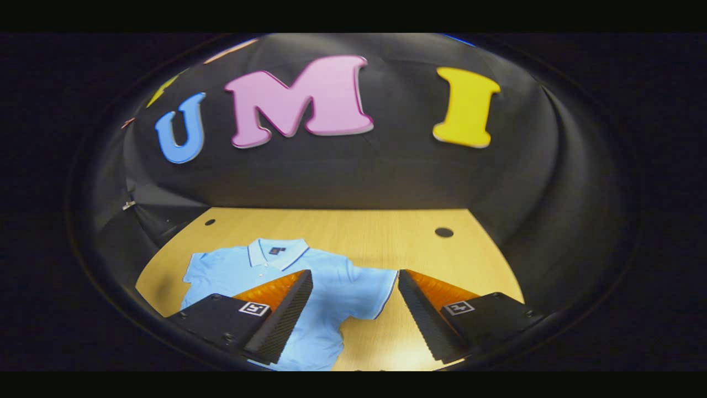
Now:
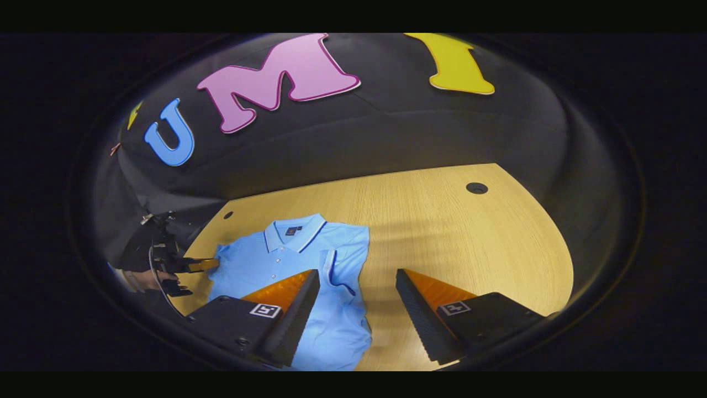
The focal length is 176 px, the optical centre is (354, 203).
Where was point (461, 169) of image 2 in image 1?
[435, 213]
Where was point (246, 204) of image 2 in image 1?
[230, 215]
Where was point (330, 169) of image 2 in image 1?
[318, 199]
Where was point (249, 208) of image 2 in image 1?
[233, 219]
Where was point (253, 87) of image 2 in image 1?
[276, 106]
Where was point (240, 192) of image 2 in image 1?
[227, 202]
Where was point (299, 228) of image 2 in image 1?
[283, 249]
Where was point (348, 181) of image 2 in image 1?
[332, 212]
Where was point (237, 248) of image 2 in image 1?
[218, 257]
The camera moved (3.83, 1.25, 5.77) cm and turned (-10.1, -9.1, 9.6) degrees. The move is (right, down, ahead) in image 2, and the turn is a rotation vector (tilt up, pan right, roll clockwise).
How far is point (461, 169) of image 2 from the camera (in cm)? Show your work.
Match in image 1: (435, 213)
Lens distortion: too large to triangulate
Depth by eye ≈ 47.5 cm
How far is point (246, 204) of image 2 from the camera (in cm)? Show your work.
Match in image 1: (230, 215)
Lens distortion: too large to triangulate
Depth by eye ≈ 64.6 cm
